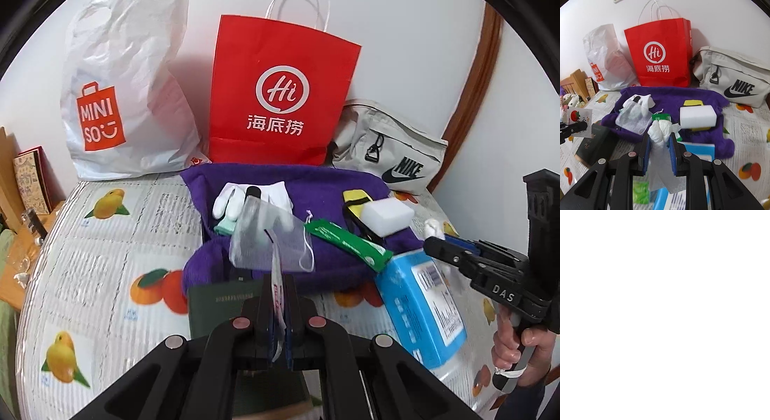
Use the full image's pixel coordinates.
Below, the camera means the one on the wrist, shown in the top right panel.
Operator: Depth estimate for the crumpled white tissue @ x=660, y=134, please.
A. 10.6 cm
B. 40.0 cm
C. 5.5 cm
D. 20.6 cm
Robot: A.
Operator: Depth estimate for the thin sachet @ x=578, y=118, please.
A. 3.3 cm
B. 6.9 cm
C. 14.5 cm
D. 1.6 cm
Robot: C.
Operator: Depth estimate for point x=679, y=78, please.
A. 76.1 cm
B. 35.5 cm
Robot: B.
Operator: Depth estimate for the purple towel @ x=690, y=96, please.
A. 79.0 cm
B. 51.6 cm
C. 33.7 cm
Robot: C.
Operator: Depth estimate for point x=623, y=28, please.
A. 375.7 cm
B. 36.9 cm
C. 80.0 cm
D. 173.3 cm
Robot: B.
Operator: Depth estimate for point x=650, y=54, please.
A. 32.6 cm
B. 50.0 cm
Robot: A.
